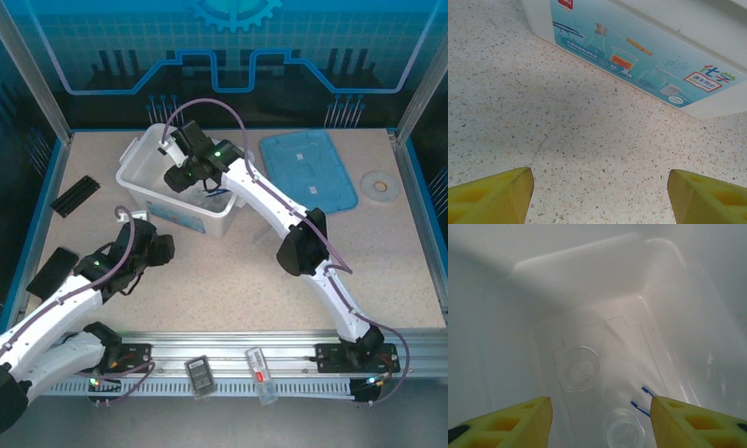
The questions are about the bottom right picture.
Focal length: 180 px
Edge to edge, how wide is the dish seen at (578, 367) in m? 0.06 metres
